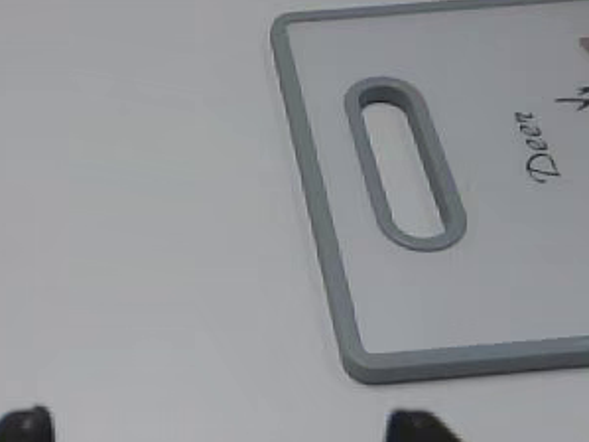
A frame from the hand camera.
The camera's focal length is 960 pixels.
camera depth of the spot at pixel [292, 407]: 0.381 metres.
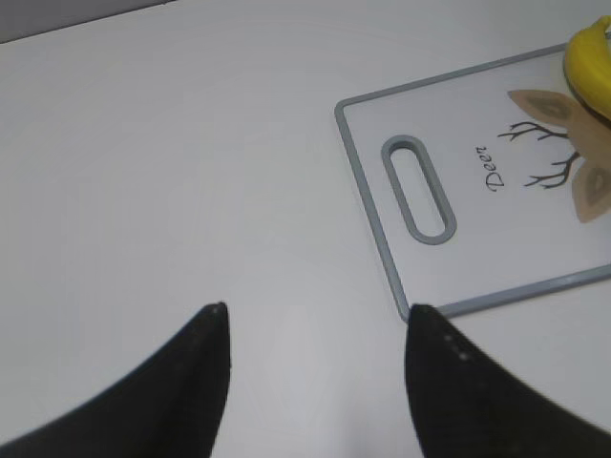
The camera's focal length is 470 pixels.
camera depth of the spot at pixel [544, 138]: 0.411 metres.
